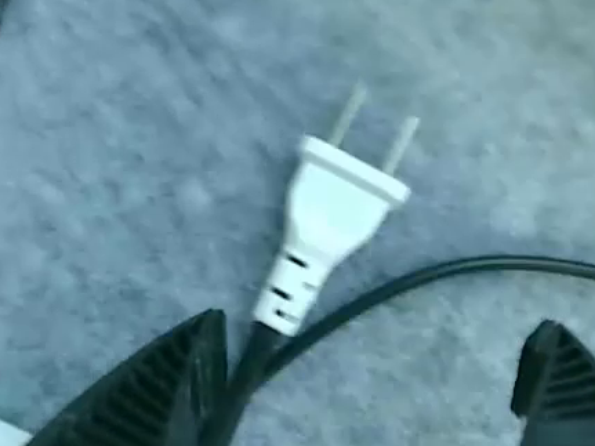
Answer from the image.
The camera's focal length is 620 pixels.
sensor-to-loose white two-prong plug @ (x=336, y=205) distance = 14 cm
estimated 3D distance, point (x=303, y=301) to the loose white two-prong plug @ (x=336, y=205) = 2 cm
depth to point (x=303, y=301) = 14 cm
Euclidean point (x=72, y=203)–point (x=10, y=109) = 3 cm
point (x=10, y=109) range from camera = 14 cm
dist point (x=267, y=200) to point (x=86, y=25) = 6 cm
